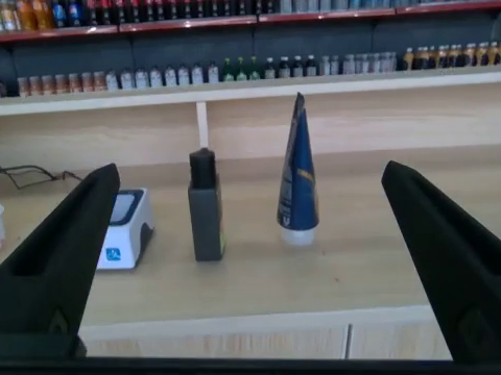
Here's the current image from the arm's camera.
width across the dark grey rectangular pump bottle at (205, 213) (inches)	1.4
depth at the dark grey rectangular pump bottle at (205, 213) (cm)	39.9
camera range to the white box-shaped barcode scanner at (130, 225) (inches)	16.4
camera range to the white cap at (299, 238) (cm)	43.8
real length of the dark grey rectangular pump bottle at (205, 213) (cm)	14.1
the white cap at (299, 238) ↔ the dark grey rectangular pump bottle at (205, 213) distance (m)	0.129
